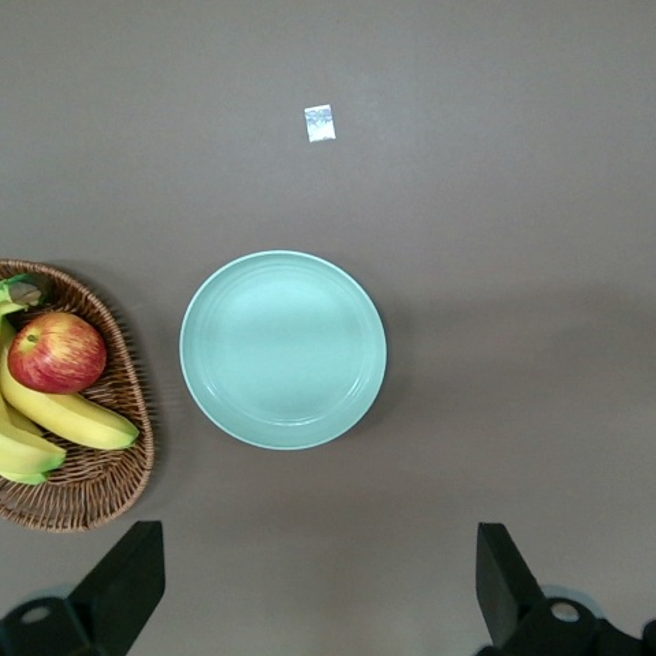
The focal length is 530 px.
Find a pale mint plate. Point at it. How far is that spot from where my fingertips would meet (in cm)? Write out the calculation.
Where the fingertips would meet: pixel (322, 534), depth ~ 16.4 cm
Pale mint plate: pixel (284, 347), depth ~ 52.6 cm
Ahead = object depth - fingertip depth = 52.6 - 16.4 = 36.2 cm
Right of the fingertips ~ -6.0 cm
Down from the fingertips ~ -4.9 cm
Total distance = sqrt(ahead**2 + right**2 + down**2) = sqrt(36.2**2 + (-6.0)**2 + (-4.9)**2) = 37.0 cm
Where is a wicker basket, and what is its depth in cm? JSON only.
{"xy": [79, 498], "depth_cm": 55.3}
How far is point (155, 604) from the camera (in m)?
0.142
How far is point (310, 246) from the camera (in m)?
0.509
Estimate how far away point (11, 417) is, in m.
0.494
